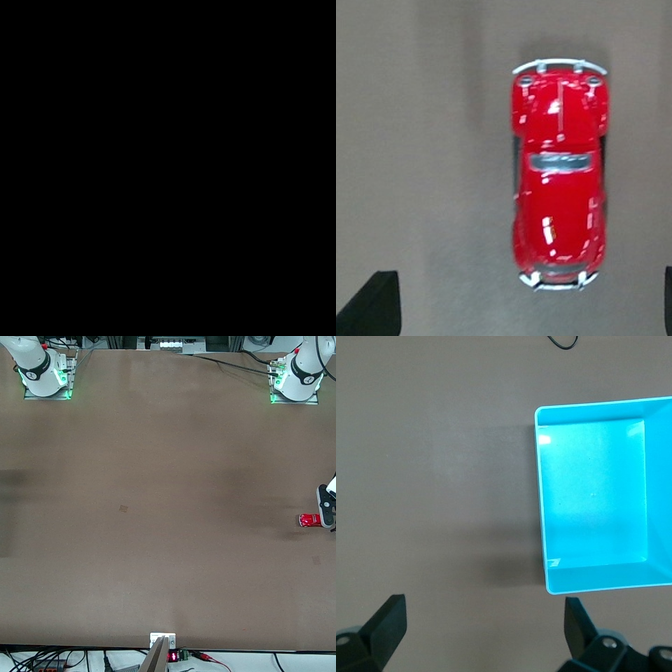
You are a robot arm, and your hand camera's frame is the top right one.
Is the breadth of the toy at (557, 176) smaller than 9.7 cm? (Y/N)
Y
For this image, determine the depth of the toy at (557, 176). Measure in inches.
7.7 in
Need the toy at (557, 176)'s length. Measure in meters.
0.113 m
